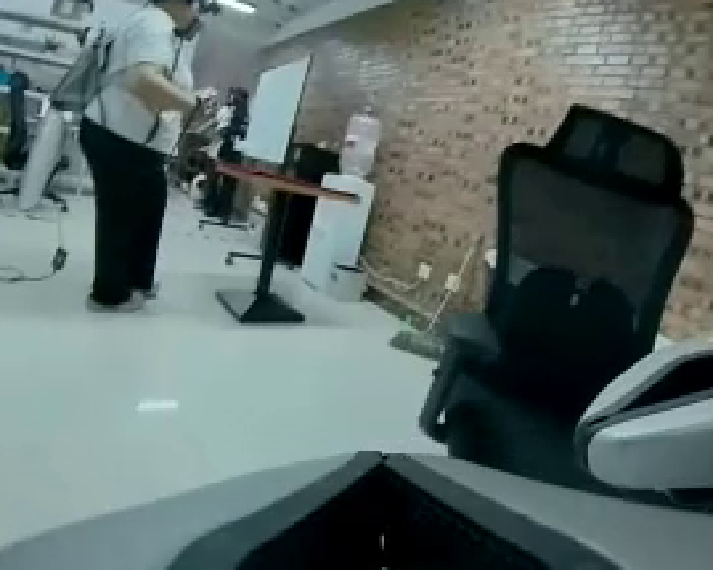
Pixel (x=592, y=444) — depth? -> 14cm
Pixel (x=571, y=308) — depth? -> 83cm
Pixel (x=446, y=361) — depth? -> 68cm
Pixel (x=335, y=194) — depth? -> 190cm
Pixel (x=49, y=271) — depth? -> 182cm
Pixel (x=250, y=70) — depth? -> 466cm
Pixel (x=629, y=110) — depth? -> 151cm
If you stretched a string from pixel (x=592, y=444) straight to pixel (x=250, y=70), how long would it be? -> 553cm
